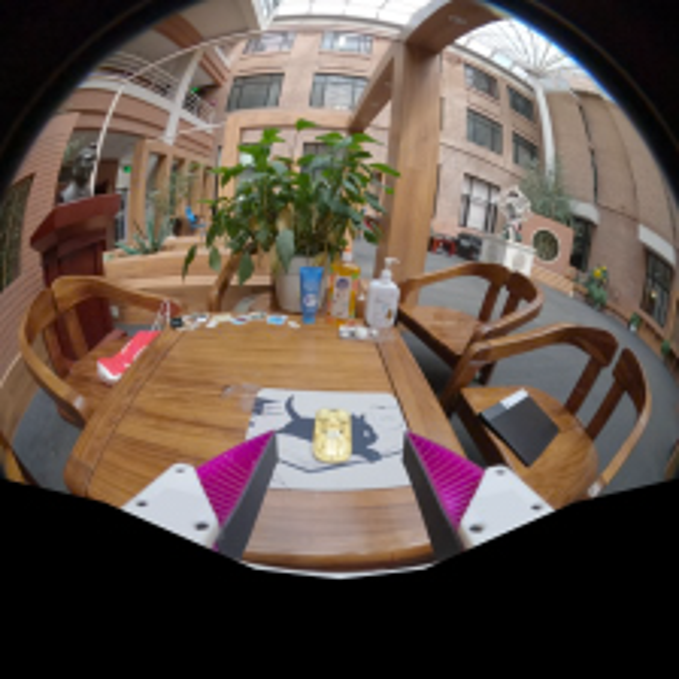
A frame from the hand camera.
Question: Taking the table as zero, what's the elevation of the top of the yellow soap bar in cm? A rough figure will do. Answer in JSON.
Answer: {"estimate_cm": 2}

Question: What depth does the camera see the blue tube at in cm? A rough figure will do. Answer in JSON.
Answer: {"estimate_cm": 69}

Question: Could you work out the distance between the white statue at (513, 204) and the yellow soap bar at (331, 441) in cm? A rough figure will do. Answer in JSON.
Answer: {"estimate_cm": 670}

